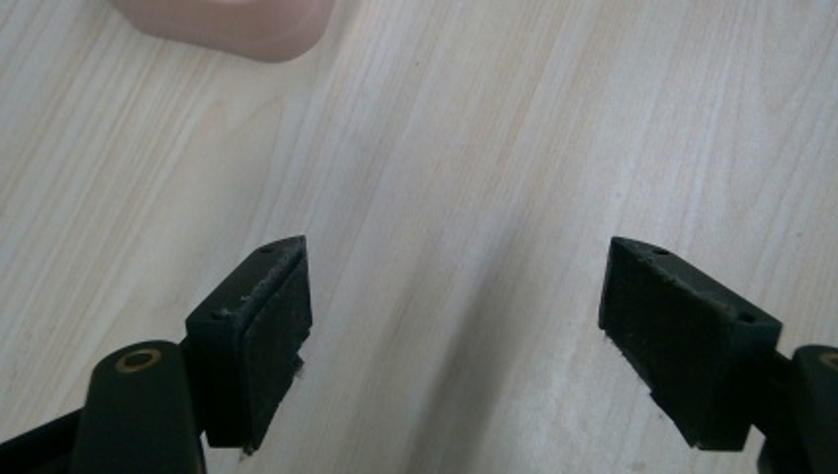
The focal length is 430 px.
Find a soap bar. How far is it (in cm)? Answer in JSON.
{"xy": [265, 30], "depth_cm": 14.7}
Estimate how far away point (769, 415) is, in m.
0.065
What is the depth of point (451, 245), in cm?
14.9
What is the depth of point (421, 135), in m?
0.155
